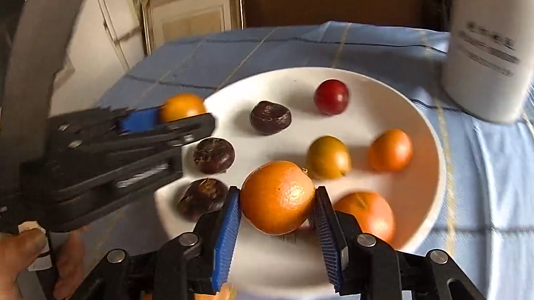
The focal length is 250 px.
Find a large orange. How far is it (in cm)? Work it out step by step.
Location: (277, 193)
Edge pixels: (251, 223), (303, 171)
Apparent span = sqrt((303 - 251)^2 + (223 - 171)^2) = 74 px
Real span: about 3.4 cm
Depth = focal length * real span / apparent span = 250 * 3.4 / 74 = 11.5 cm
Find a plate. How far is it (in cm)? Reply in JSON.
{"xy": [269, 266], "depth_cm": 15.7}
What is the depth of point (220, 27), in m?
1.09
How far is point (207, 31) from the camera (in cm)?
111.7
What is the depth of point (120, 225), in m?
0.21
